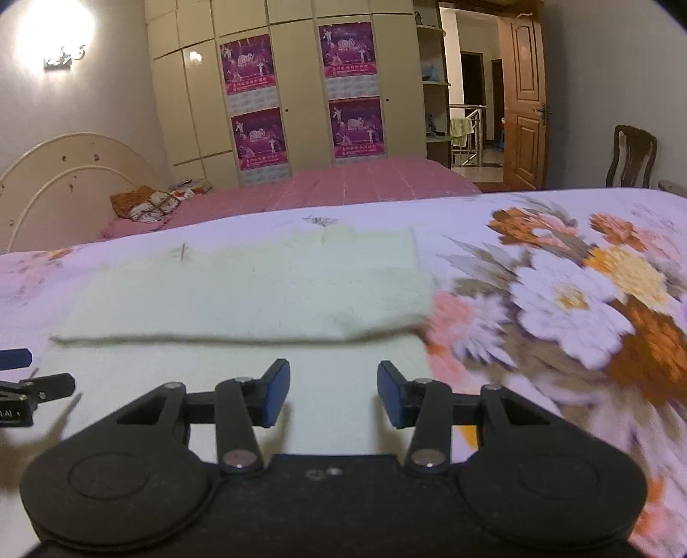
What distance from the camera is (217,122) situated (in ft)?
6.771

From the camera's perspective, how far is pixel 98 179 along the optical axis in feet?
4.348

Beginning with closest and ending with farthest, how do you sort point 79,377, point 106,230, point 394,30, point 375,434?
point 375,434 < point 79,377 < point 106,230 < point 394,30

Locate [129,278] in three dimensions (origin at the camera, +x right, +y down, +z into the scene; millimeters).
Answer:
(-259, -19, 333)

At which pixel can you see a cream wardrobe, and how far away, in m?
[301,86], 1.975 m

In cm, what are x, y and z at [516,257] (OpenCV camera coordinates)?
(17.5, -3.5, 27.9)

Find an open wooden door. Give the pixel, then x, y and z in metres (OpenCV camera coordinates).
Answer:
(524, 103), at (1.718, -1.756, 2.196)

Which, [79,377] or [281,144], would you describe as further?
[281,144]

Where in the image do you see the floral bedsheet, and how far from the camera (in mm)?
(558, 301), 219 mm

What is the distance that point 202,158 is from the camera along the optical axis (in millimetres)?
2214

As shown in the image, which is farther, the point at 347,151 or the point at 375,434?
the point at 347,151

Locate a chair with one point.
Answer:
(631, 157)

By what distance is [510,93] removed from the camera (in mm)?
2400

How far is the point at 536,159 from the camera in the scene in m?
2.258

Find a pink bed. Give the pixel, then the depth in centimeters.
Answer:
(344, 185), 146.0 centimeters

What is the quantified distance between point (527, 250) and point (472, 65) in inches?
253.87

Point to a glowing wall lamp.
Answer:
[62,56]

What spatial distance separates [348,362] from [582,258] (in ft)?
0.878

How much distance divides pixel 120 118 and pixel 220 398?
2.312 metres

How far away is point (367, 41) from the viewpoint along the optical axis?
178.7cm

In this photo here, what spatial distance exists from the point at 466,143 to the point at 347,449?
15.524 ft

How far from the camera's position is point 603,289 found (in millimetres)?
218

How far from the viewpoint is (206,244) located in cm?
38.4
